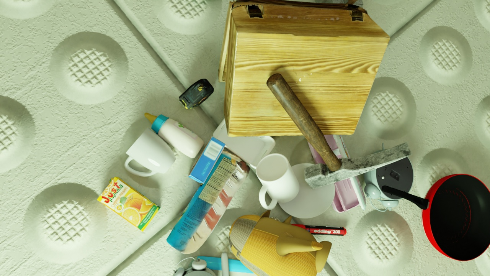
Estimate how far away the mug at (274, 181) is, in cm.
76.9
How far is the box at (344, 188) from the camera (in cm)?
81.8
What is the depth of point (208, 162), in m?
0.717
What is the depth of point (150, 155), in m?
0.726
